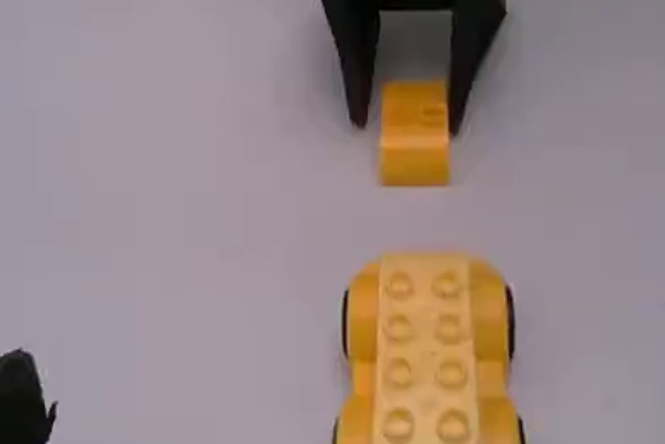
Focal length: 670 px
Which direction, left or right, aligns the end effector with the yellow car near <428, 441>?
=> From what I can see, right.
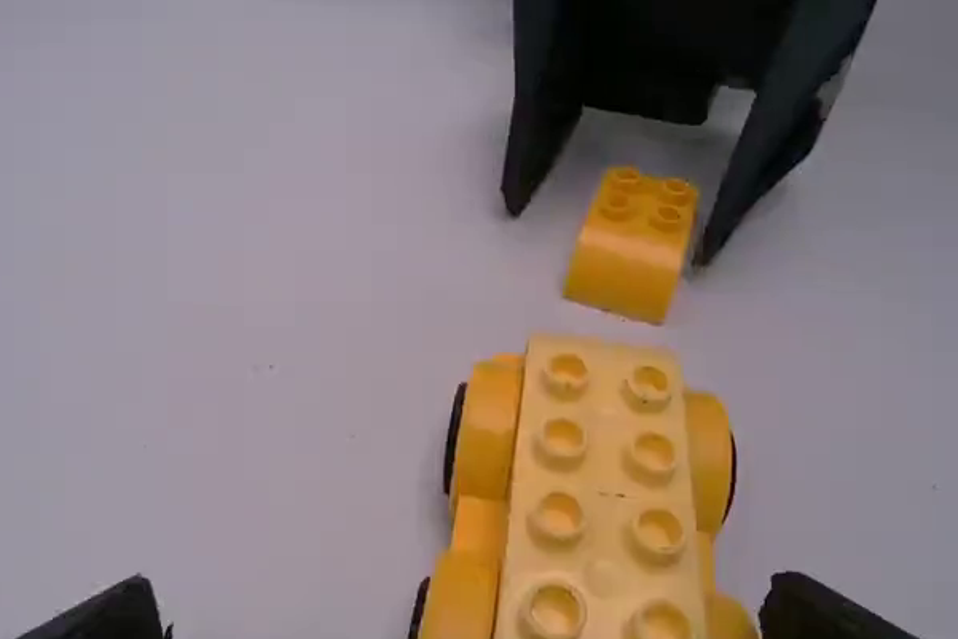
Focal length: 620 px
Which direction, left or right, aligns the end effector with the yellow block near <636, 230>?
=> From what I can see, right.
